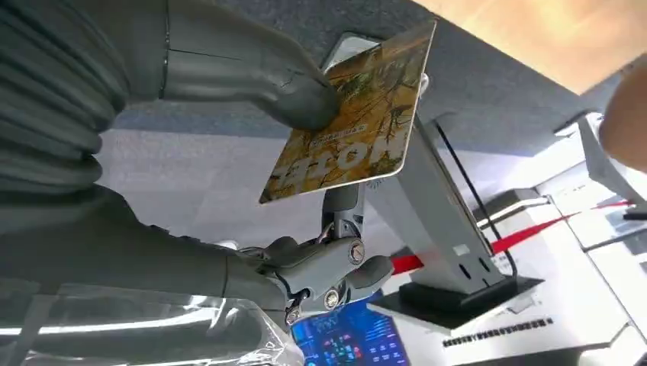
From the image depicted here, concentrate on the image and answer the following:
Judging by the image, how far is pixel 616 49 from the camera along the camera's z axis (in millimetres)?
431

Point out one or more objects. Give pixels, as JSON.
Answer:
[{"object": "card", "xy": [352, 123]}, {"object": "sensor", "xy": [346, 47]}]

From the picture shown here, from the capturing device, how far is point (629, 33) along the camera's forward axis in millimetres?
407

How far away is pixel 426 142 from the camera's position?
4.894 ft
